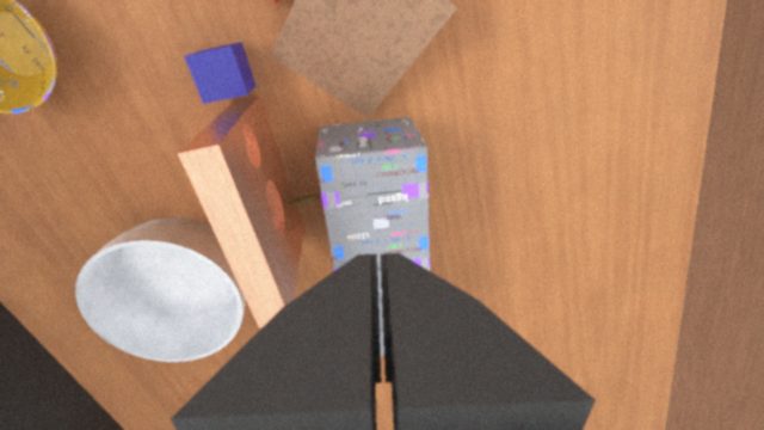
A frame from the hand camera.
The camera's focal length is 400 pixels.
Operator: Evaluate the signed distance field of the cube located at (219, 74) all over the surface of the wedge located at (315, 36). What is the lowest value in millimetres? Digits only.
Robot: 17
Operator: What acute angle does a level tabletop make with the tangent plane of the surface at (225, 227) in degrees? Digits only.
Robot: 0
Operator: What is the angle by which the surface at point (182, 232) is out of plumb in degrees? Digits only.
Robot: 7
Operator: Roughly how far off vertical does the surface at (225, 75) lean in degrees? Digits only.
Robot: 90
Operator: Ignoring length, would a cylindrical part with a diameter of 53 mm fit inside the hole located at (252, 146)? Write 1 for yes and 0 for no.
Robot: 0
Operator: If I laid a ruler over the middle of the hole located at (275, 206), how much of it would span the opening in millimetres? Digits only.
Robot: 39
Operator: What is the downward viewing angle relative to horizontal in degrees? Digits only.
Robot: 61
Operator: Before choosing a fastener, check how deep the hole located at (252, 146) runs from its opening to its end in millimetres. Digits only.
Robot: 7
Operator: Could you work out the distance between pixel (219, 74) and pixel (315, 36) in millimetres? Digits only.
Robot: 72
